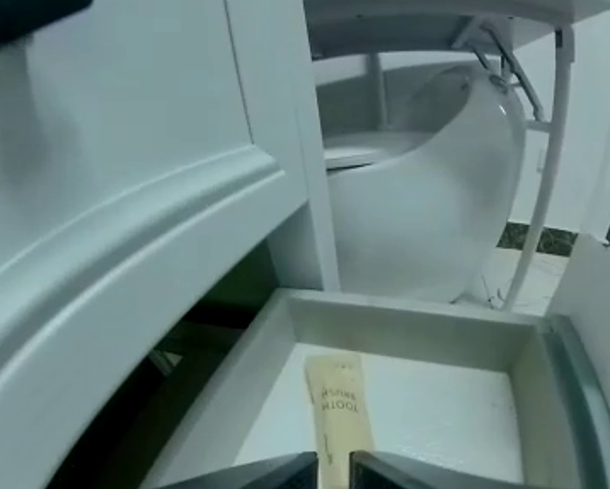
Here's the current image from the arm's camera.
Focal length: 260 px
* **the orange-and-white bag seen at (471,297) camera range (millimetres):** Can't see any orange-and-white bag
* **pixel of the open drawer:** (408,326)
